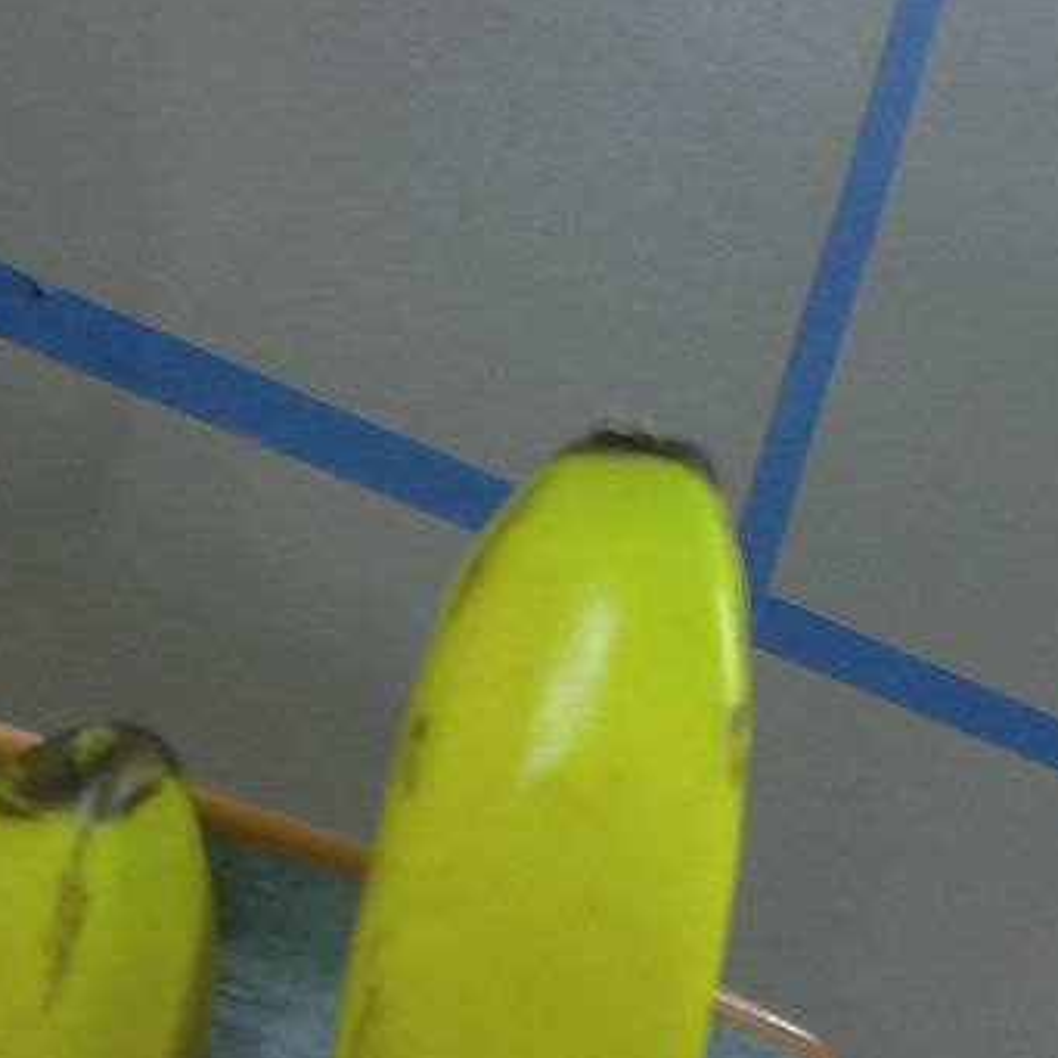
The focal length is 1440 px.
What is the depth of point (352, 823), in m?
0.231
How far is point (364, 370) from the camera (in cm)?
22.8
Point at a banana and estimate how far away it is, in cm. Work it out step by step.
Location: (535, 954)
Endpoints: (373, 864), (726, 916)
Span in the image = sqrt((726 - 373)^2 + (916 - 864)^2) = 357 px
True span ≈ 3.2 cm
Distance = focal length * true span / span in the image = 1440 * 3.2 / 357 = 12.9 cm
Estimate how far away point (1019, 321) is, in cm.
28.5
